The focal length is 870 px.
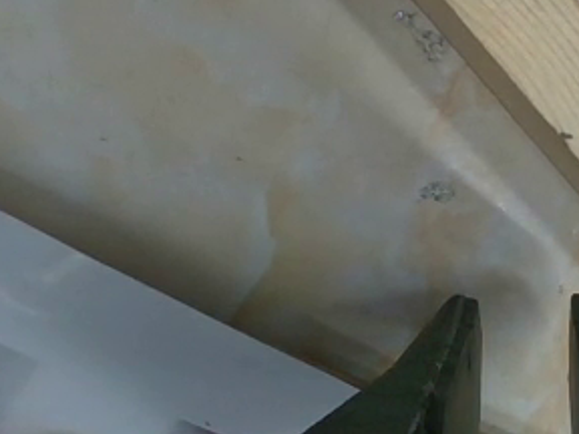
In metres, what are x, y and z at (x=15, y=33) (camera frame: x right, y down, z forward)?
(-0.034, -0.024, 0.125)

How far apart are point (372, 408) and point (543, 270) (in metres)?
0.067

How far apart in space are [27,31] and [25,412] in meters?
0.054

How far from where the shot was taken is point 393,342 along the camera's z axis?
0.493ft

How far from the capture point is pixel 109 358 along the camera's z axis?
13.8 centimetres

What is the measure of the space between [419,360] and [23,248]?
2.22 inches

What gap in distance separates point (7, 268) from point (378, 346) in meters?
0.057

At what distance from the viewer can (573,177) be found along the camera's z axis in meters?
0.143

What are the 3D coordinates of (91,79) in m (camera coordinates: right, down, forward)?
(-0.025, -0.019, 0.128)

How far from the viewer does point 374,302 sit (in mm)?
147

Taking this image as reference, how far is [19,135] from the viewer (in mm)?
129

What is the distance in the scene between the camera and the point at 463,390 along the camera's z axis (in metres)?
0.124

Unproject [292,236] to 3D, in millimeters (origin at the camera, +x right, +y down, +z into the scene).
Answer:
(1, 3, 141)

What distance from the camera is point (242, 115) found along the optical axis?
0.133 meters

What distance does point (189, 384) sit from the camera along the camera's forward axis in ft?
0.465

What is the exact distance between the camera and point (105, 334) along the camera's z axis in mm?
137

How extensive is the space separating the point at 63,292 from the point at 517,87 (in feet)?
0.235

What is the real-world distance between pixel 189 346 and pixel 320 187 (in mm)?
31
